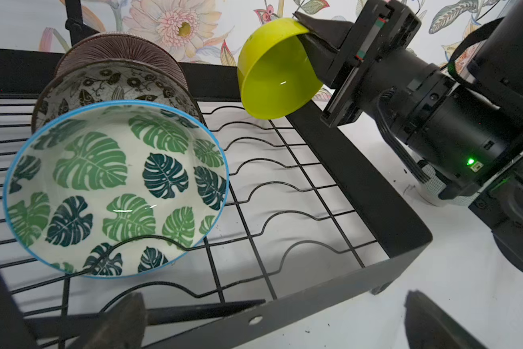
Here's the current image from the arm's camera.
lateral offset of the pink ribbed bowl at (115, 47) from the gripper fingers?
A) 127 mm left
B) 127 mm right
A) 127 mm left
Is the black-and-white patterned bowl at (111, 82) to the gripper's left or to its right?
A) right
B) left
B) left
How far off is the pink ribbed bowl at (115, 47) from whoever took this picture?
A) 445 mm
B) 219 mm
B) 219 mm
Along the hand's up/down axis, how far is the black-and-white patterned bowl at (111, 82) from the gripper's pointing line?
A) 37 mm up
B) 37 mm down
A) 37 mm up
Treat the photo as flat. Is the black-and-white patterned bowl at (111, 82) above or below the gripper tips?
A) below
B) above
B) above
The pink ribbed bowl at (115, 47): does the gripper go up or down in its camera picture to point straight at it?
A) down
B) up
B) up
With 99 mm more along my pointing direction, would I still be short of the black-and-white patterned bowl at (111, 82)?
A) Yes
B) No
A) Yes
